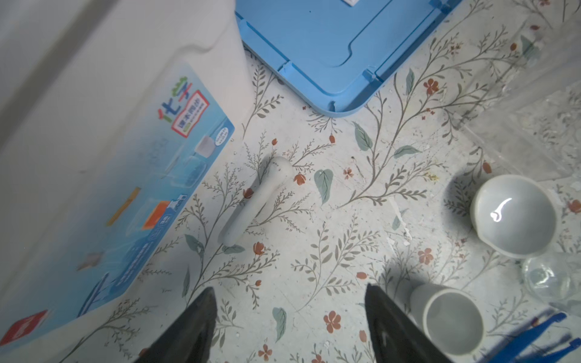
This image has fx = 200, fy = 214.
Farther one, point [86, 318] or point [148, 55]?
point [86, 318]

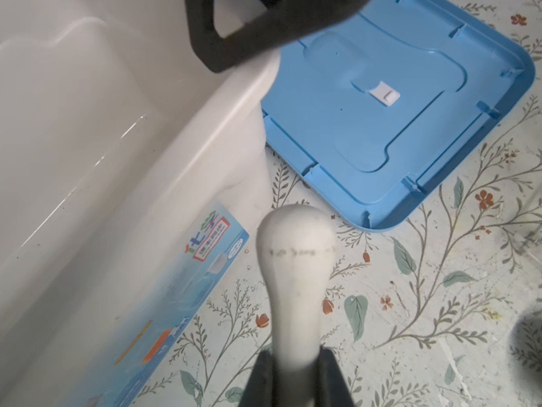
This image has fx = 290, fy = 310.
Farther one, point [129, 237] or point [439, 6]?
point [439, 6]

